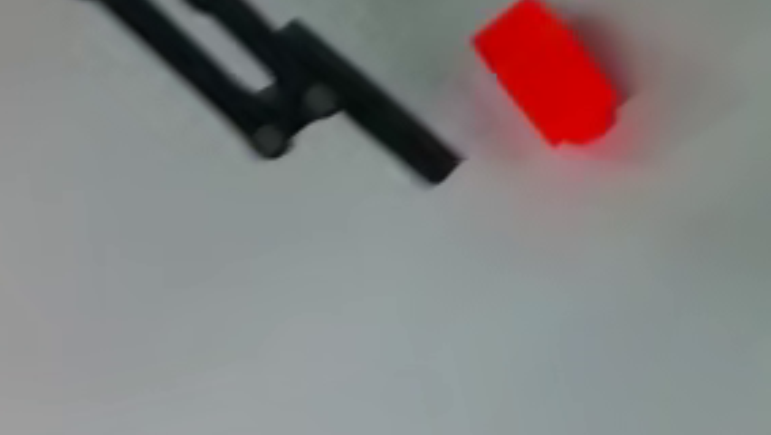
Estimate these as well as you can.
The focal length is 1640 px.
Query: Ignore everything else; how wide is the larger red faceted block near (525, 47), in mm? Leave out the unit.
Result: 17
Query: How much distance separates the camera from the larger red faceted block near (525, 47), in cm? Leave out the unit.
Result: 30.7
